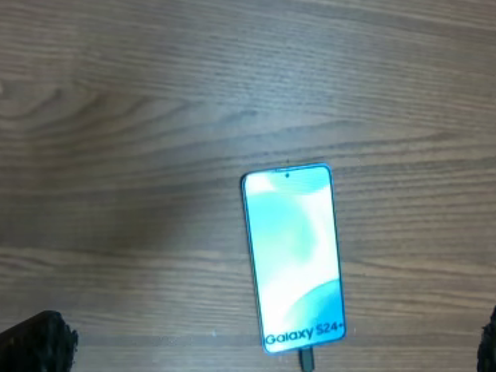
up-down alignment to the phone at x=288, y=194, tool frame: 4in down
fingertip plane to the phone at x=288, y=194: 10in
